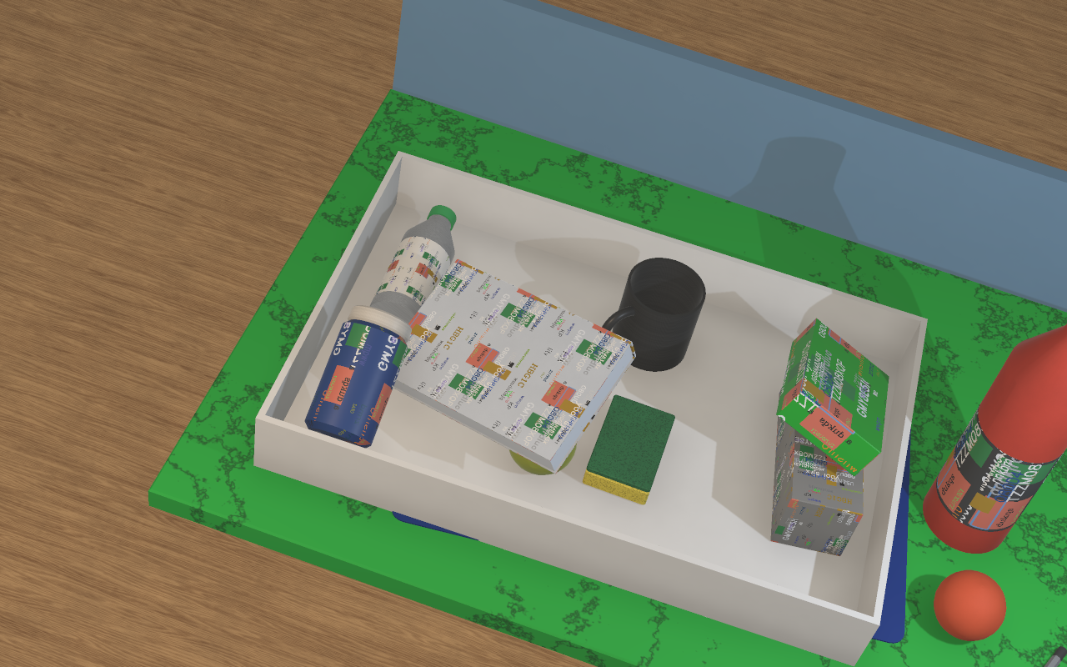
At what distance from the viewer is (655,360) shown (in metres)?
1.657

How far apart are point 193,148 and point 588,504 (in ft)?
5.056

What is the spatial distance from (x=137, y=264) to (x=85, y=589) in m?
0.630

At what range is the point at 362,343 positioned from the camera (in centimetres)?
148.7

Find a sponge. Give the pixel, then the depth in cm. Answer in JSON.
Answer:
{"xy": [628, 449], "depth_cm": 156.1}

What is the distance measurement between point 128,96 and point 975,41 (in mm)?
1802

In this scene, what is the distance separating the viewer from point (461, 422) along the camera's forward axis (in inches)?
60.31

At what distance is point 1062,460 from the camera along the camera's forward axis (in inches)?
66.28

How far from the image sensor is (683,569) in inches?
56.75

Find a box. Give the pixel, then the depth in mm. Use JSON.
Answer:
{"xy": [834, 398], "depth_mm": 1507}

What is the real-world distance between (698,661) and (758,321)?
44.1 centimetres

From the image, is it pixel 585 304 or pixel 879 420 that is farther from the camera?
pixel 585 304

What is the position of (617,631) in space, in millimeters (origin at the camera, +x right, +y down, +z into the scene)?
(78, 276, 1459)

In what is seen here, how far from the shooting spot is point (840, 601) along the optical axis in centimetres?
151.7

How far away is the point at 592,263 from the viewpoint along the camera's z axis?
1755 mm

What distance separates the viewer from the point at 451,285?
5.191 ft

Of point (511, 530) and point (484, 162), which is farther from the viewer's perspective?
point (484, 162)

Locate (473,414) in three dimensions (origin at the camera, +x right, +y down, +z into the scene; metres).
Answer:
(-0.058, 0.077, 1.501)

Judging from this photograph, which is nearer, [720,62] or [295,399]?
[295,399]
